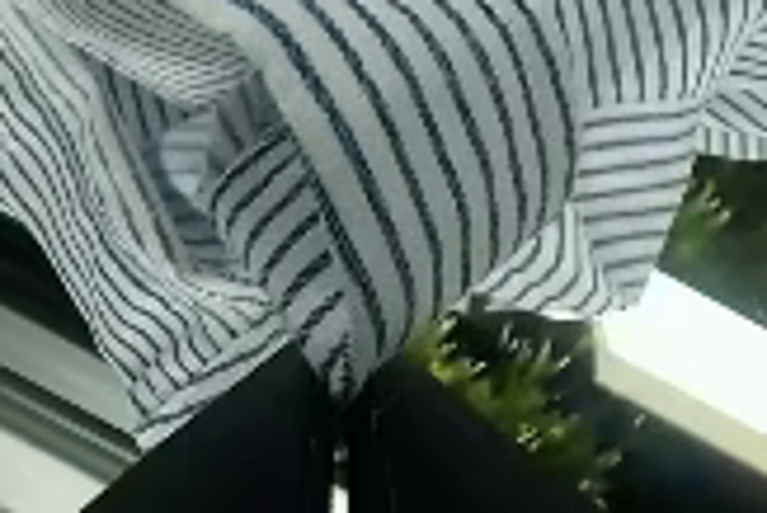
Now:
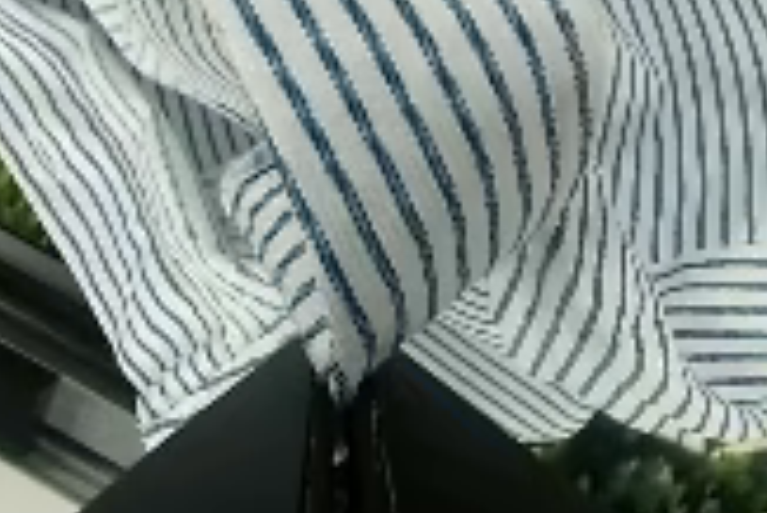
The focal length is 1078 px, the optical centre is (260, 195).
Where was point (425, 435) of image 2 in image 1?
on the gripper
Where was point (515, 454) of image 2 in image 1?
on the gripper
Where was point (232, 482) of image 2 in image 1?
on the gripper
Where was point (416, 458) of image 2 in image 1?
on the gripper
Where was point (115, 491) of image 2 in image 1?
on the gripper
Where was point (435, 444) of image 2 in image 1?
on the gripper
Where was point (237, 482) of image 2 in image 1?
on the gripper
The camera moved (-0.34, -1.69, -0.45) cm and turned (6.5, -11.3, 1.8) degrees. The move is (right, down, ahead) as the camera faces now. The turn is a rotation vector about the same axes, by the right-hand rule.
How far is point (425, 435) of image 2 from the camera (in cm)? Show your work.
In image 1: it moves with the camera, so can't triangulate
Estimated depth ≈ 12.4 cm
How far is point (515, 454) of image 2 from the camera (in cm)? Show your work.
In image 1: it moves with the camera, so can't triangulate
Estimated depth ≈ 11.7 cm
